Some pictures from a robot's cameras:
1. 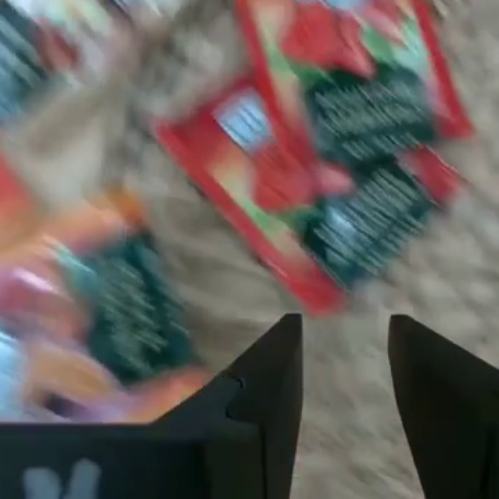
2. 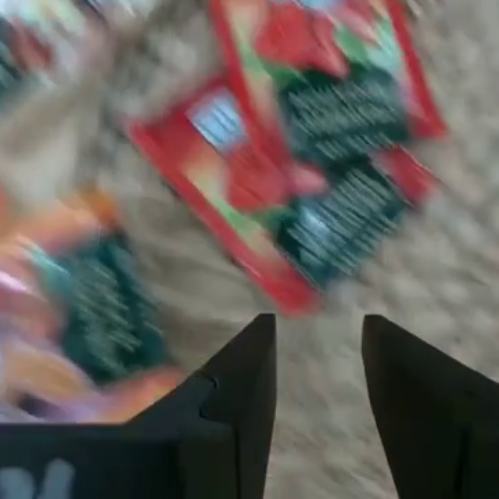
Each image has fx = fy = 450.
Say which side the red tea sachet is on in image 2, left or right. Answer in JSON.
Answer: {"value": "right"}
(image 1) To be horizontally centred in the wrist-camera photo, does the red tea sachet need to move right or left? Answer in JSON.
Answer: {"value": "left"}
